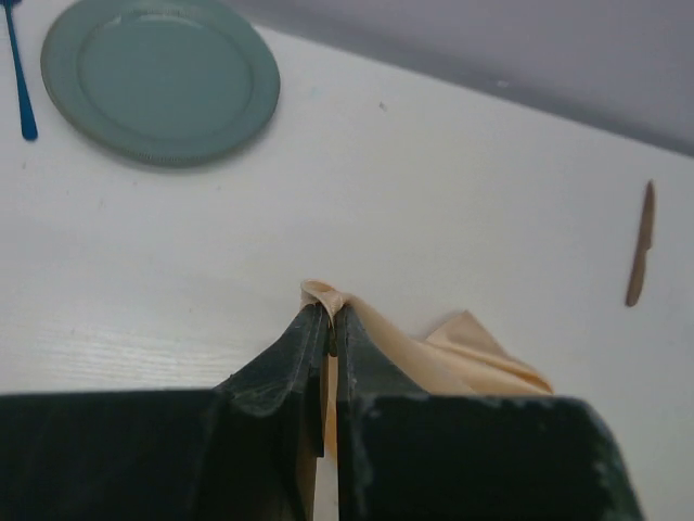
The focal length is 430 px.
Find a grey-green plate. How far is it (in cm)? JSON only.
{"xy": [169, 81], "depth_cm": 43.3}
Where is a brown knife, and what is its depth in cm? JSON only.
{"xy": [644, 243], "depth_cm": 56.7}
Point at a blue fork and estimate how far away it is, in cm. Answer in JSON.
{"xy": [29, 132], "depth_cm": 38.2}
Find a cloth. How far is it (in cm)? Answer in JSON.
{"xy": [459, 360], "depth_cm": 41.6}
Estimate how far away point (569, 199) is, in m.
0.55
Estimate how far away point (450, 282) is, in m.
0.46
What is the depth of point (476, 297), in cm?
46.2
